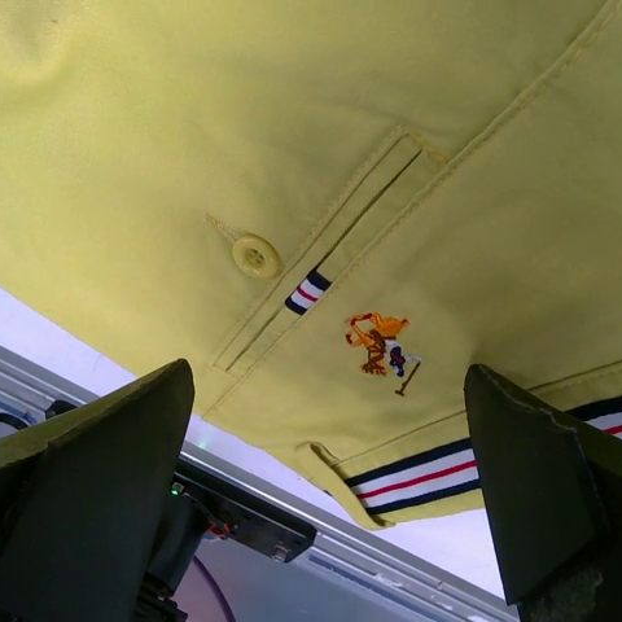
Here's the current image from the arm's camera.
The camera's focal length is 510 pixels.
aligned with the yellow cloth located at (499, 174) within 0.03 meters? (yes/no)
no

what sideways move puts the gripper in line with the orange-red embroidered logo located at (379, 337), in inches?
Looks like 0.6 inches right.

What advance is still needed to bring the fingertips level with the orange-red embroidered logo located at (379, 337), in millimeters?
Around 12 millimeters forward.

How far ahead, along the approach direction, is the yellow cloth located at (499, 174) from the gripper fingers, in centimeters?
The yellow cloth located at (499, 174): 1.2 centimeters.

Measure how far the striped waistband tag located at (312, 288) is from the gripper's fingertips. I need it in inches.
I estimate 1.0 inches.

